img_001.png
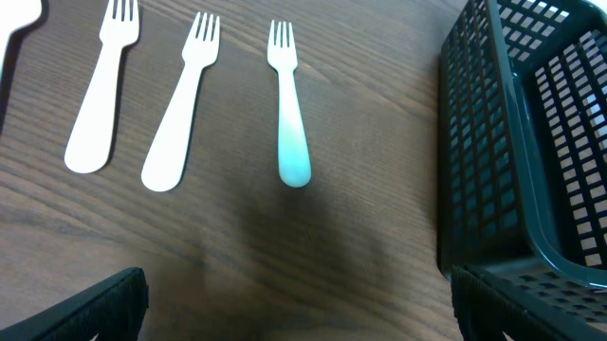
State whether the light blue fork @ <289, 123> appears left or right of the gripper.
left
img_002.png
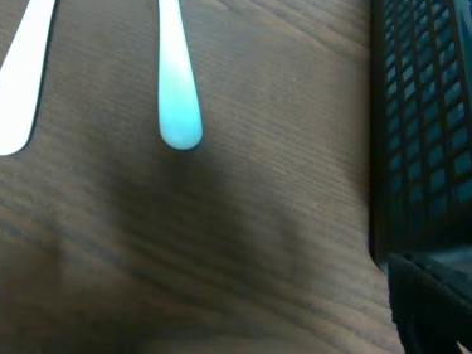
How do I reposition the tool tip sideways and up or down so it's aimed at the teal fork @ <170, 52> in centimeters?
left by 1.4 and up by 0.7
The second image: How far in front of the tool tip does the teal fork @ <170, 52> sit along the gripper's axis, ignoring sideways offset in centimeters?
16.3
